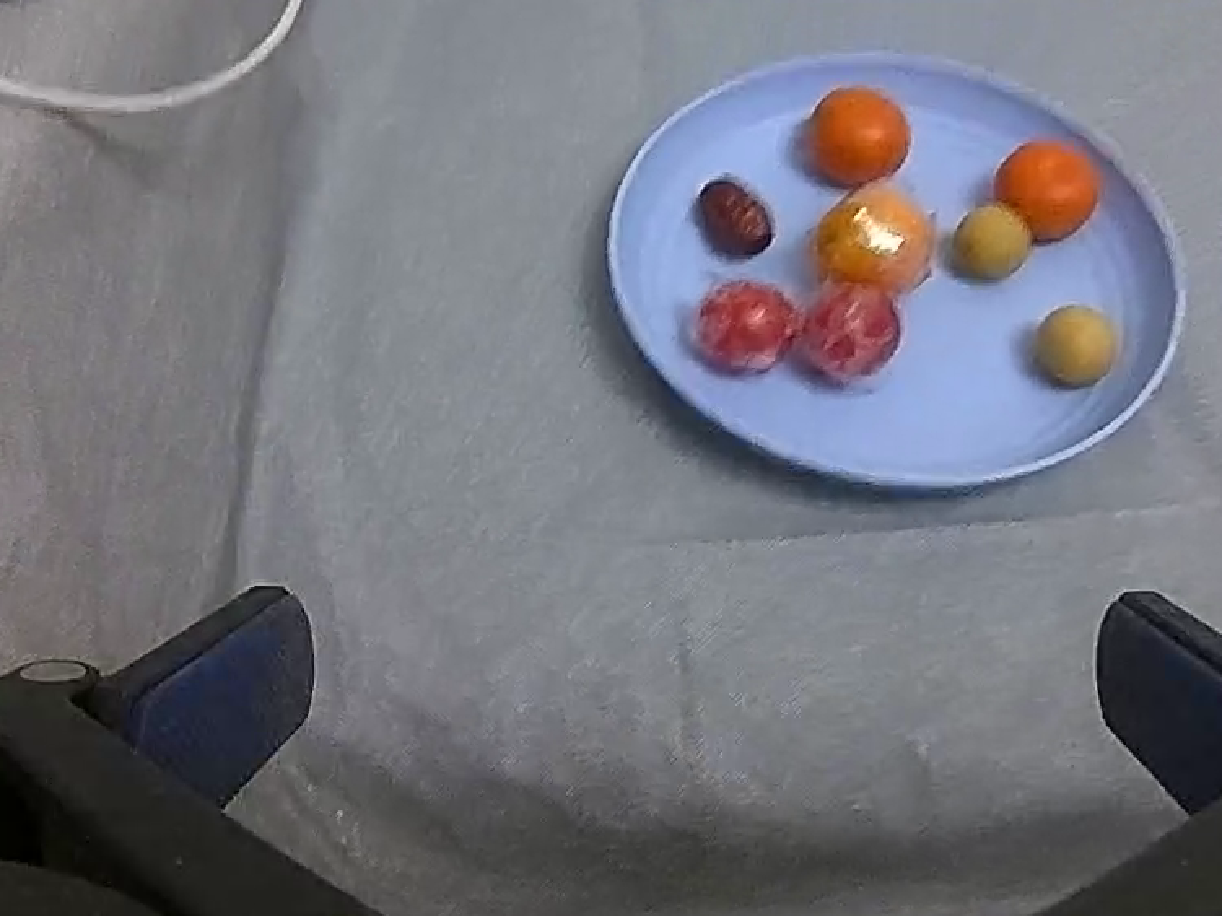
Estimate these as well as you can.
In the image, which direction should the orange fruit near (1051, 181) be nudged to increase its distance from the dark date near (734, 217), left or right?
right

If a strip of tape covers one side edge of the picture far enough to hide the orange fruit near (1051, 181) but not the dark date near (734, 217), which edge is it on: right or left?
right

